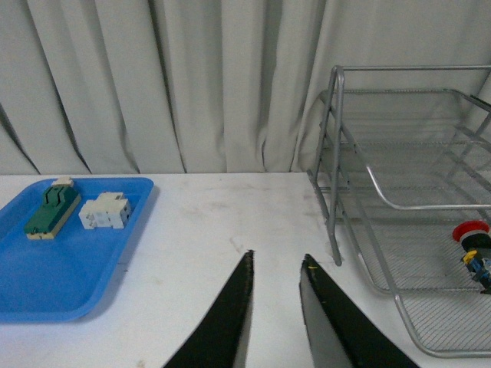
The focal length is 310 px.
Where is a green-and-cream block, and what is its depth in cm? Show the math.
Pixel: (51, 213)
Opposite edges: (33, 239), (72, 182)
Apparent span = √((72 − 33)² + (239 − 182)²) = 69 px
Actual span ≈ 12.4 cm
Depth = focal length × actual span / apparent span = 310 × 12.4 / 69 = 55.7 cm
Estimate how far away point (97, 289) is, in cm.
40.1
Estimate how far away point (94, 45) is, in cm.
52.0
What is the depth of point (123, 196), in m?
0.571
